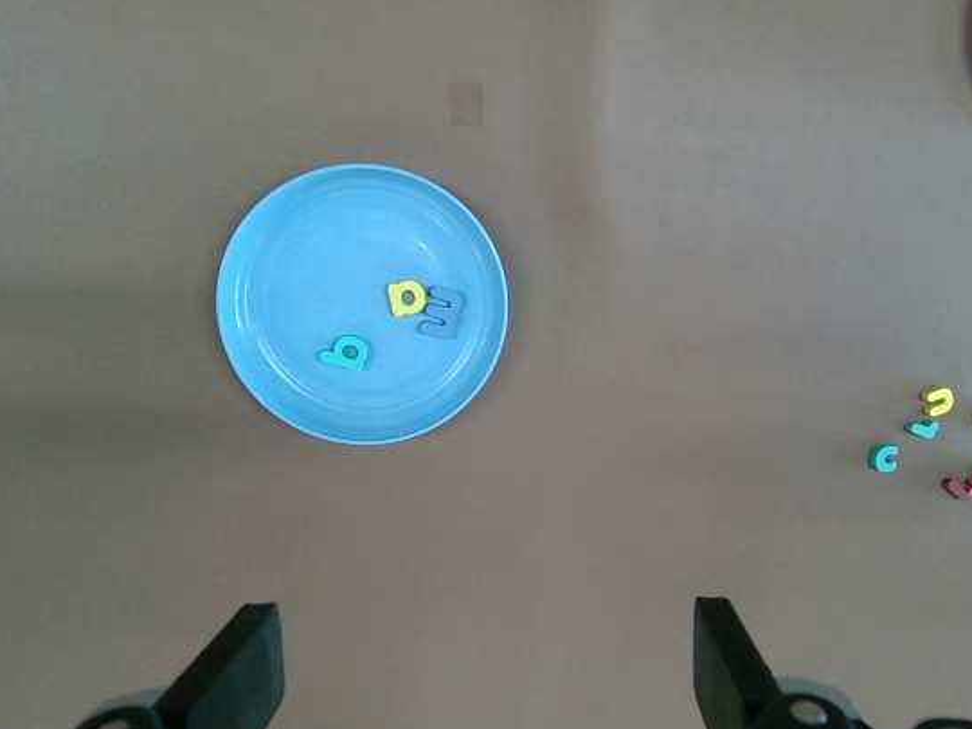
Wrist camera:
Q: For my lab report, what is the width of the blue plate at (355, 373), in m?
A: Around 0.198 m
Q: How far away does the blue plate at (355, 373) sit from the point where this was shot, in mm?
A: Around 514 mm
